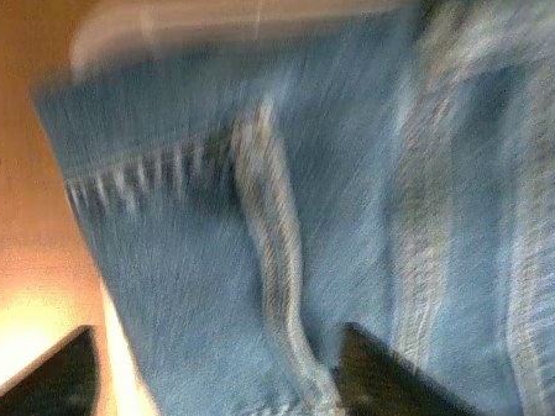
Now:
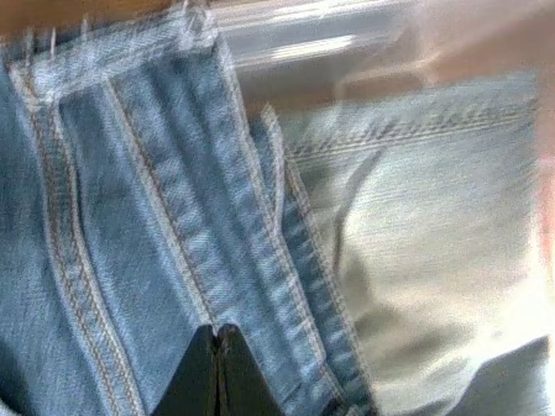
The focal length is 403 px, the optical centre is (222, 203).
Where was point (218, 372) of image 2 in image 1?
on the gripper
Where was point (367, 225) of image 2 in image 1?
out of view
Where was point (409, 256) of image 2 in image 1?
out of view
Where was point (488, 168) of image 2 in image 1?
out of view
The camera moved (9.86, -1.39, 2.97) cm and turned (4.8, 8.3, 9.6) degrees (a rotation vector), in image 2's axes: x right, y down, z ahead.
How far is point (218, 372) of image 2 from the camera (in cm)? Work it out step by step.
Match in image 1: it moves with the camera, so can't triangulate
Depth by eye ≈ 7.0 cm
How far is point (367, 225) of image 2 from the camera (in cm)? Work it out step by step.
Match in image 1: out of view, so can't triangulate
Depth by eye ≈ 18.9 cm
